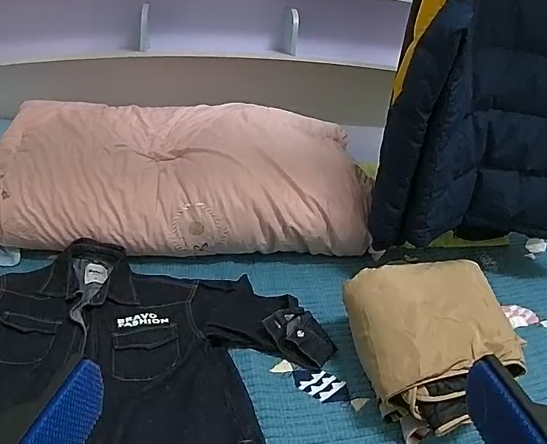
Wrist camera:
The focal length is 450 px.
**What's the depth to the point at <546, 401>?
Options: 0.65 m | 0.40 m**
0.65 m

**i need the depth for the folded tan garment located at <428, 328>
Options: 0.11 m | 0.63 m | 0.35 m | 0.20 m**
0.63 m

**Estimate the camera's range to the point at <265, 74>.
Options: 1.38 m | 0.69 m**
1.38 m

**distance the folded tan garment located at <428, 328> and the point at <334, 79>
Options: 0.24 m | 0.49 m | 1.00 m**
1.00 m

